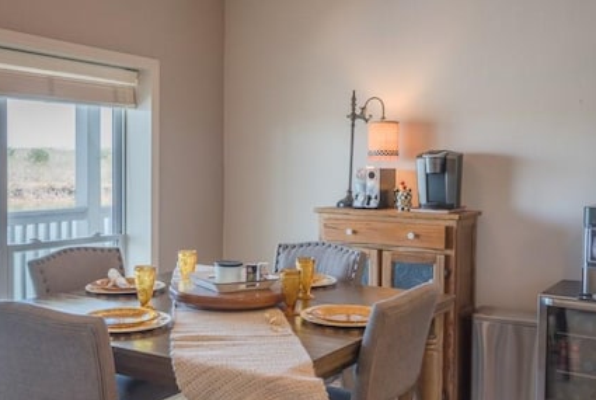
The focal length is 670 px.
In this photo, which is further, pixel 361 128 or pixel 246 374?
pixel 361 128

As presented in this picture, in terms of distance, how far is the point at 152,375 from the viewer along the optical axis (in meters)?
1.92

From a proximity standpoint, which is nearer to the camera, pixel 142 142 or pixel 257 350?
pixel 257 350

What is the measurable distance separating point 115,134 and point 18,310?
93.2 inches

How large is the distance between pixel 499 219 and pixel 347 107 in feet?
3.78

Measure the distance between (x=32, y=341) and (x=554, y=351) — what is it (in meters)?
2.41

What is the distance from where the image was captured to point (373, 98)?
404 cm

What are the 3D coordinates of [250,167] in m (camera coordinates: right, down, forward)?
(-0.33, -0.22, 4.53)

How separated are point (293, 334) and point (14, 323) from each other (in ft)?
2.68

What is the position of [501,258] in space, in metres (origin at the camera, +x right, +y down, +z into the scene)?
(1.12, 0.32, 3.69)

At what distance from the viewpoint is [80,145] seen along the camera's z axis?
12.7 feet

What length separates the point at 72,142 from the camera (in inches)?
150

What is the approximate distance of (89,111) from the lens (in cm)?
389

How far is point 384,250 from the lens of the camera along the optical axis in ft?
11.8

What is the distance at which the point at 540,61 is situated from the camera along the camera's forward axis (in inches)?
140

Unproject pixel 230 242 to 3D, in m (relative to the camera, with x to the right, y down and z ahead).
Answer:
(-0.47, 0.29, 4.64)

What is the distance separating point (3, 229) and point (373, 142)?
2.04 m

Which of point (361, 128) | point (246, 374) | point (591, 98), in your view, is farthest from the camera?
point (361, 128)

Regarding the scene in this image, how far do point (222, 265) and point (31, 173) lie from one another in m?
1.56

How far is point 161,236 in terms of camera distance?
4121 millimetres

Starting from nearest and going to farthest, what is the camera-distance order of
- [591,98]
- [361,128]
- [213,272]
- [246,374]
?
[246,374] → [213,272] → [591,98] → [361,128]

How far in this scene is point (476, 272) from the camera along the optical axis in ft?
12.4

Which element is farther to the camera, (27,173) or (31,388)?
(27,173)
